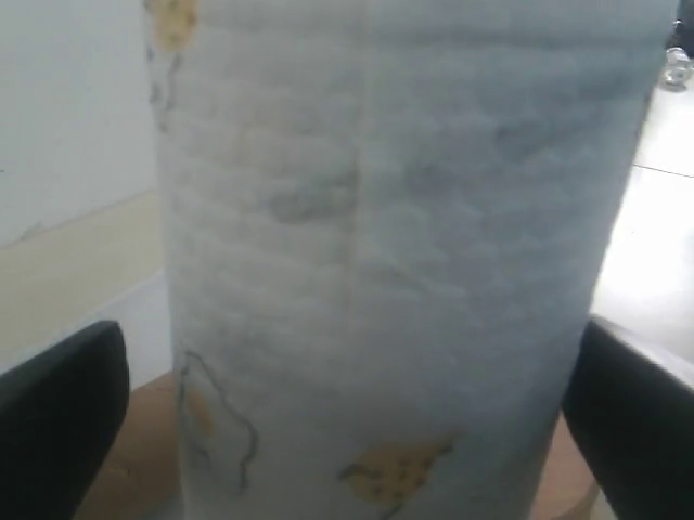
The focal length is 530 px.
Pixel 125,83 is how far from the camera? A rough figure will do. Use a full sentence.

Looking through the camera, pixel 125,83 is about 518 millimeters away.

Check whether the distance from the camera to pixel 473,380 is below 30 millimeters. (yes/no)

no

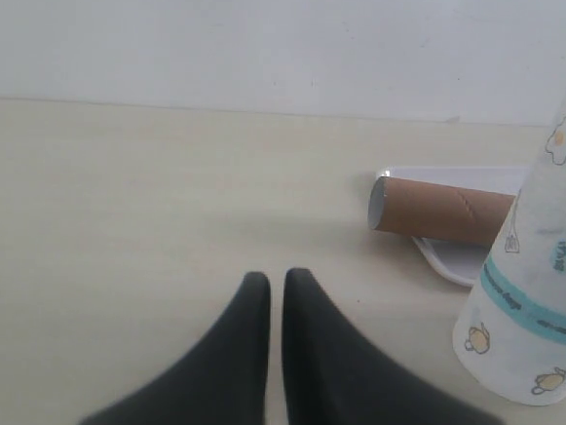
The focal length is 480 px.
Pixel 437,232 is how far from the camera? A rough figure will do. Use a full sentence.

Looking through the camera, pixel 437,232 is about 420 millimeters away.

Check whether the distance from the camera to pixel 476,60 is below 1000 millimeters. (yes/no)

yes

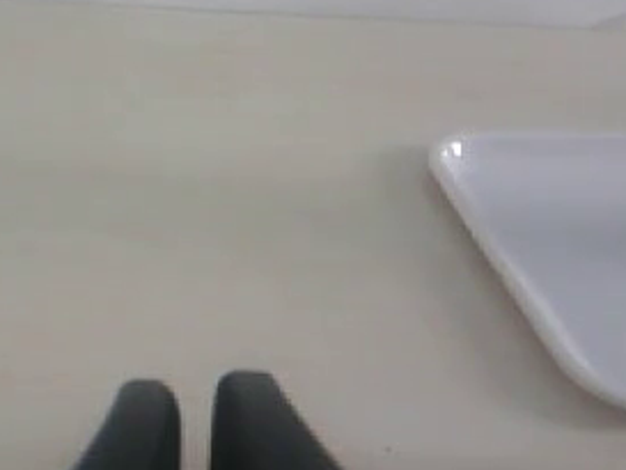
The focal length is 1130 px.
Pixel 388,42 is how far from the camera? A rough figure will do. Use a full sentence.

Looking through the camera, pixel 388,42 is about 678 millimeters away.

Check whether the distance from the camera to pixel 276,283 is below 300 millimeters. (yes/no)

no

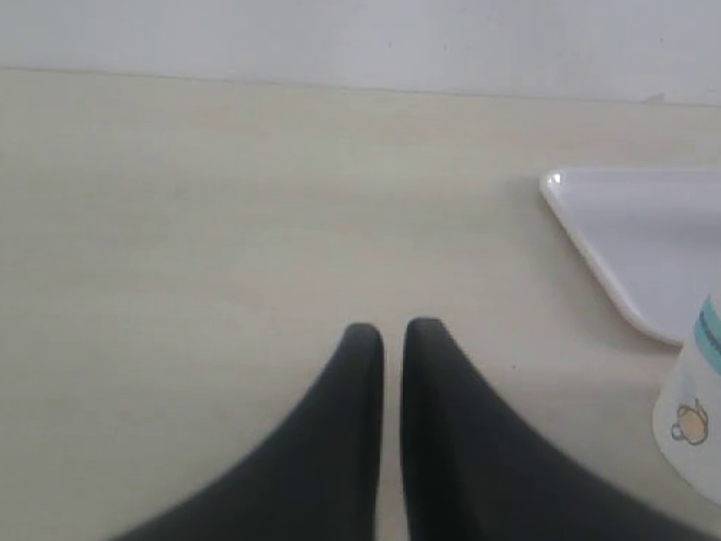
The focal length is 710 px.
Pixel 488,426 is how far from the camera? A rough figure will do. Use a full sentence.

Looking through the camera, pixel 488,426 is about 82 millimeters away.

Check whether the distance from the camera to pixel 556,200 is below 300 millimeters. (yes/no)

no

